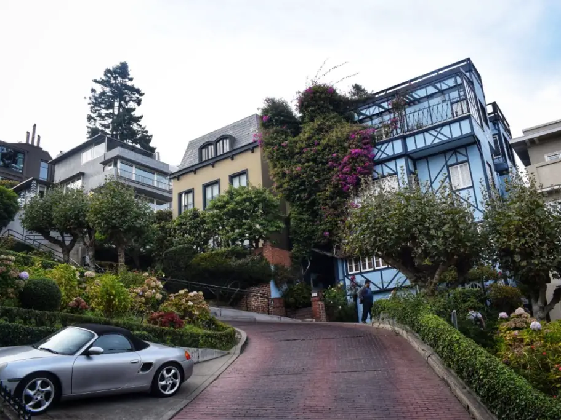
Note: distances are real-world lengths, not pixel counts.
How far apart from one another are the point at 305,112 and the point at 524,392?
23.7 meters

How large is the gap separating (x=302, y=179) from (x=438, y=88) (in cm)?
819

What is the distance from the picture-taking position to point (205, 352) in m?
13.8

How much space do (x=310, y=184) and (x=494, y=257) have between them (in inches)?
494

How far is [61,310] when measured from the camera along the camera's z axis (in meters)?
13.2

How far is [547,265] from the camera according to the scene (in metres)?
14.7

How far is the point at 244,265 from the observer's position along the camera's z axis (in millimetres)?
25734

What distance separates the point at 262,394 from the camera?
32.8 ft

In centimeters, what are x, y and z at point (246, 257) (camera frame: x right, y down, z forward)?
(-167, 233, 2656)

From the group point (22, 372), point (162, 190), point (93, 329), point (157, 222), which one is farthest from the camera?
point (162, 190)

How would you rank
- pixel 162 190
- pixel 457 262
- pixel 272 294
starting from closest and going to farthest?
pixel 457 262 < pixel 272 294 < pixel 162 190

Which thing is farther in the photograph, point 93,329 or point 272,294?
point 272,294

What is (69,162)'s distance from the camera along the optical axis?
4596cm

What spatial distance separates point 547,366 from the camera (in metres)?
9.52

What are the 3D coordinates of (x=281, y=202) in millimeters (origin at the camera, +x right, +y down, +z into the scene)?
(36, -424, 31360)

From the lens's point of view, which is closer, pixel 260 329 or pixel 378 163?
pixel 260 329

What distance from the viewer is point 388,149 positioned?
1053 inches

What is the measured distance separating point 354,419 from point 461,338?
3.28 m

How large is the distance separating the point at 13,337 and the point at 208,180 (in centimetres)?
2485

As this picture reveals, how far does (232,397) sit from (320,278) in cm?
1900

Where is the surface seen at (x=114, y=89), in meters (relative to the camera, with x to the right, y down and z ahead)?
(-17.07, -12.44, 56.52)

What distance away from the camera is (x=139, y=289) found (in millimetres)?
15910

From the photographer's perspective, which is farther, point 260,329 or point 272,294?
point 272,294
